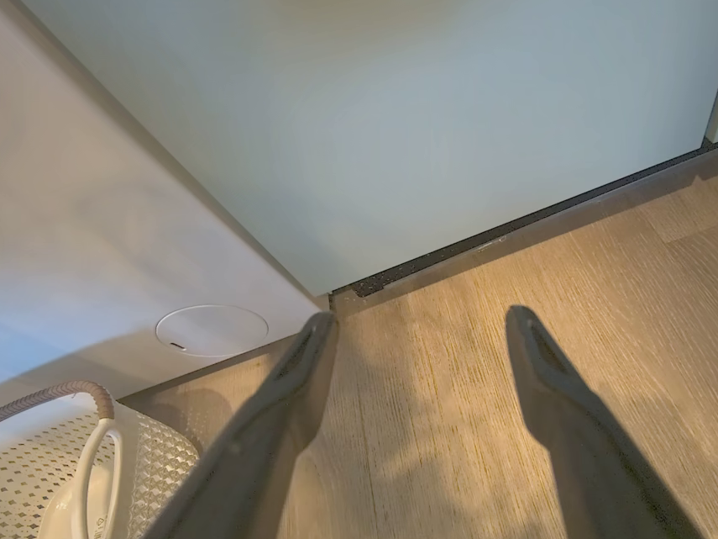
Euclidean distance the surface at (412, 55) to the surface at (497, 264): 28.7 cm
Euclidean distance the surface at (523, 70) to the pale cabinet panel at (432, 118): 7.2 cm
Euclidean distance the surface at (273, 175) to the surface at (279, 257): 9.7 cm
